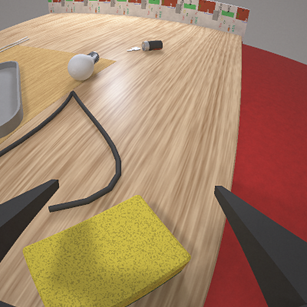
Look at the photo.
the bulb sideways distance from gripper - Left 11.3 centimetres
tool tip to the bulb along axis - 24.6 centimetres
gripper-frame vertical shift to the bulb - Up 11.5 centimetres
